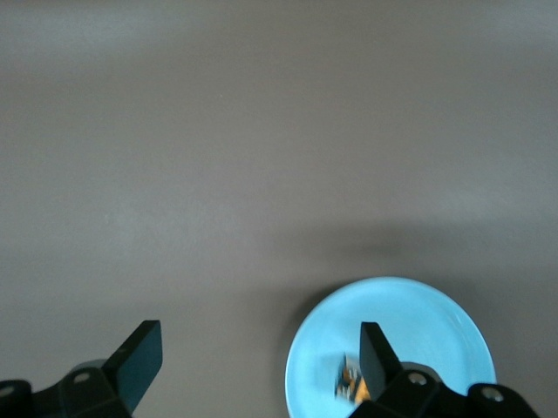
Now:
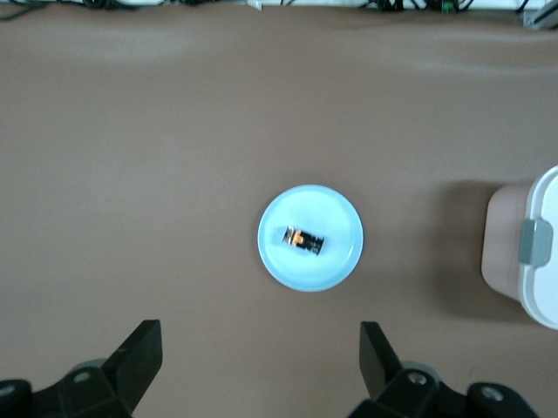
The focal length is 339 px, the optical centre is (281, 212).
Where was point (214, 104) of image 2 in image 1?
[201, 130]
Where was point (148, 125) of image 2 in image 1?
[84, 173]
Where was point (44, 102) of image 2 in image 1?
out of view
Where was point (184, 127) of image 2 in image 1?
[147, 174]
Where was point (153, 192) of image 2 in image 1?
[93, 294]
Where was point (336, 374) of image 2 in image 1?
out of view
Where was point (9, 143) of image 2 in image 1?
out of view
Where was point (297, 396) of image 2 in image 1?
out of view
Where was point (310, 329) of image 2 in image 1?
out of view
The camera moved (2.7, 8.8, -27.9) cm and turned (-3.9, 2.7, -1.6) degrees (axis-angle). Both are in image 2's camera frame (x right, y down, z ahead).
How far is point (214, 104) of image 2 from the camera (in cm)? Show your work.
In image 1: (201, 130)
Lens distortion: small
Without the rotation = (201, 130) rotated by (3.9, -2.7, 1.6) degrees = (185, 101)
Shift in x = 185 - 214 = -29 px
Pixels from centre = 185 - 281 = -96 px
Depth = (focal length * move right - pixels from centre * move ahead) / shift = (339 * 2.7 - (-96) * (-27.9)) / (-29) = (915.3 - 2678.4) / (-29) = -1763.1 / (-29) = 60.8 cm
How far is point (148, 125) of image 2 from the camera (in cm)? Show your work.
In image 1: (84, 173)
Lens distortion: small
Without the rotation = (84, 173) rotated by (3.9, -2.7, 1.6) degrees = (61, 142)
Shift in x = 61 - 148 = -87 px
Pixels from centre = 61 - 281 = -220 px
Depth = (focal length * move right - pixels from centre * move ahead) / shift = (339 * 2.7 - (-220) * (-27.9)) / (-87) = (915.3 - 6138) / (-87) = -5222.7 / (-87) = 60.0 cm
